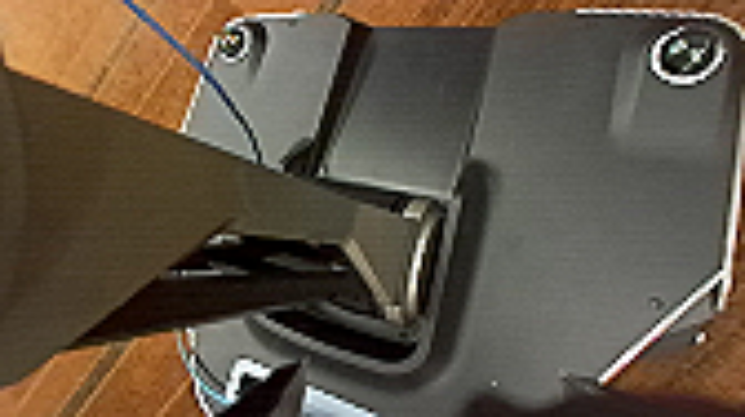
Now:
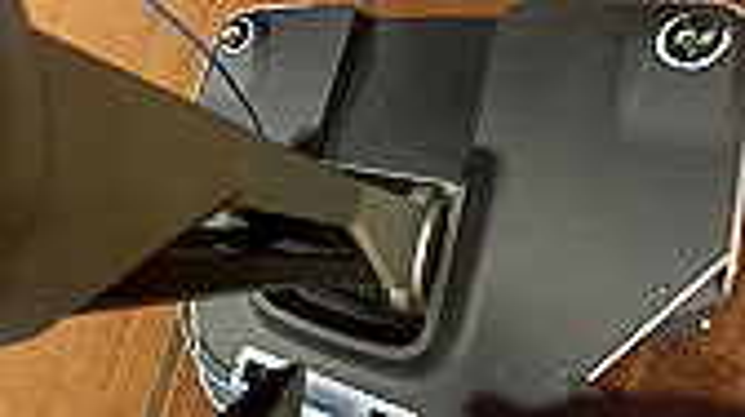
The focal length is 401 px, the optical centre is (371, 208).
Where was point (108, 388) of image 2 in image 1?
hidden
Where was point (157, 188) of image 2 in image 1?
moved
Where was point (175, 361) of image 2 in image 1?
hidden
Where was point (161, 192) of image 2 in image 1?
moved
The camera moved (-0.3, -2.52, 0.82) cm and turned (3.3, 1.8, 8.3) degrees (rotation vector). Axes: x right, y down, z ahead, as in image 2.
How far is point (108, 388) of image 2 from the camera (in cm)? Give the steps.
In image 1: hidden, so can't triangulate
Estimated depth ≈ 94.6 cm
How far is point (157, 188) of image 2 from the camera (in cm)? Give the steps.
In image 1: it moved, so can't triangulate
Estimated depth ≈ 13.7 cm
